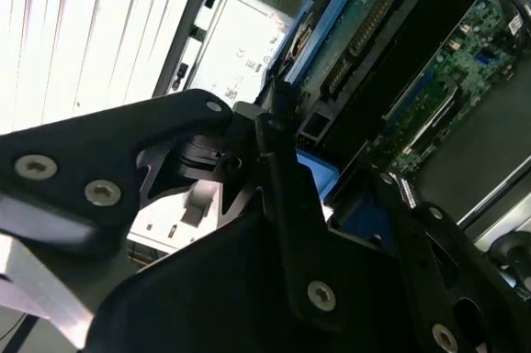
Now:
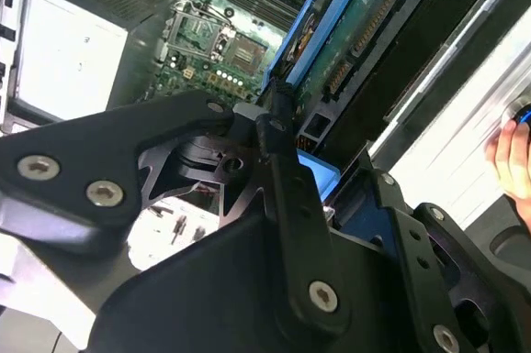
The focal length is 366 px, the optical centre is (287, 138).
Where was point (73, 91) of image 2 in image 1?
[245, 91]
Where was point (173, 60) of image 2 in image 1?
hidden
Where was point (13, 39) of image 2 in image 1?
[201, 40]
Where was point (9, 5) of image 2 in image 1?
[210, 5]
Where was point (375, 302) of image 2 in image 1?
on the gripper
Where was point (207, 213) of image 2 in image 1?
hidden
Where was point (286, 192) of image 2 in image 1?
on the gripper
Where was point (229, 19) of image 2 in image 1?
hidden
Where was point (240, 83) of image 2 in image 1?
hidden
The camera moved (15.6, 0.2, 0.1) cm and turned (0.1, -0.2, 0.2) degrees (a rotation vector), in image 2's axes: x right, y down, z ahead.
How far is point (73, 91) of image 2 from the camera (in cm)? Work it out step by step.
Match in image 1: (245, 91)
Lens distortion: small
Without the rotation = (245, 91) rotated by (-0.1, 0.2, -0.2) degrees = (246, 92)
Parallax in x = 246 - 73 = 173 px
Pixels from centre = 246 - 287 = -41 px
Depth = (focal length × move right - pixels from centre × move ahead) / parallax = (366 × 15.6 - (-41) × 0.1) / 173 = (5709.6 - (-4.1)) / 173 = 5713.7 / 173 = 33.0 cm
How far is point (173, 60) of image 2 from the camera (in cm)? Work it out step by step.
Match in image 1: hidden, so can't triangulate
Depth ≈ 44.9 cm
